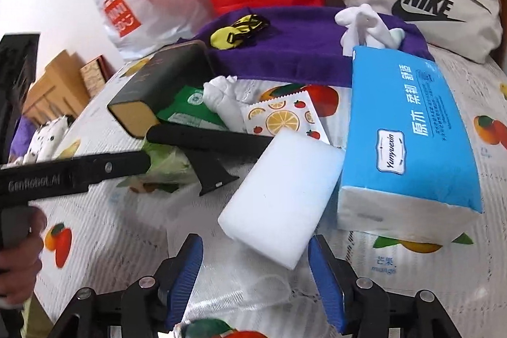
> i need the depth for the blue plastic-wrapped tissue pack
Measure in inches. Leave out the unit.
3.9
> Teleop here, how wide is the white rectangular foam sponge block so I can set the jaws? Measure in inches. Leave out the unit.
1.9
